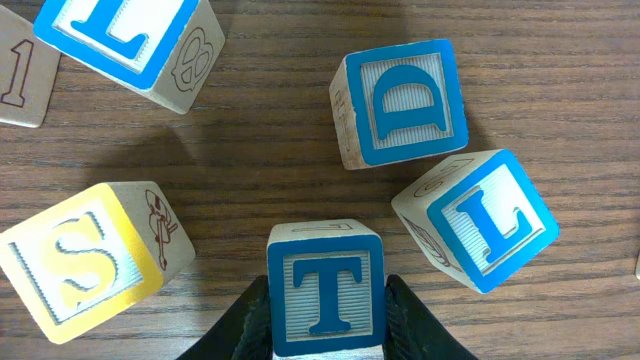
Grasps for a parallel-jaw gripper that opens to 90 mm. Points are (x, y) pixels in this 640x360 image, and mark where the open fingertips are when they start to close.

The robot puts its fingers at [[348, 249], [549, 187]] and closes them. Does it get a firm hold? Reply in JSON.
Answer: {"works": true}

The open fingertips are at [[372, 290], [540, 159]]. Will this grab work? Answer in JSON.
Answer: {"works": true}

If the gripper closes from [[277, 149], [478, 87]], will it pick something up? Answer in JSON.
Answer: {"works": true}

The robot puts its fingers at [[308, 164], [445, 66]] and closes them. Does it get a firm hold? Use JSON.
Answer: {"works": true}

